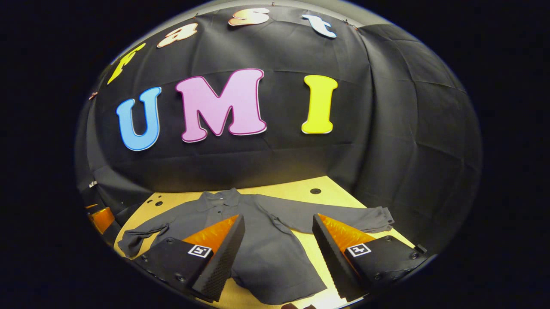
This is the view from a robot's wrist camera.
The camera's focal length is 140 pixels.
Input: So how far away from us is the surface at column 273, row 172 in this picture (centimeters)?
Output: around 69.9 centimeters
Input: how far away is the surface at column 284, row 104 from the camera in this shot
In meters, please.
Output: around 0.553 meters
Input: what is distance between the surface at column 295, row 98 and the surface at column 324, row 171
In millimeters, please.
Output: around 496 millimeters
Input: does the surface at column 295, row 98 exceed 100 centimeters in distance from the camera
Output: nope
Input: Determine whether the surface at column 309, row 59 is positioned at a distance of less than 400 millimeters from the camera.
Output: nope
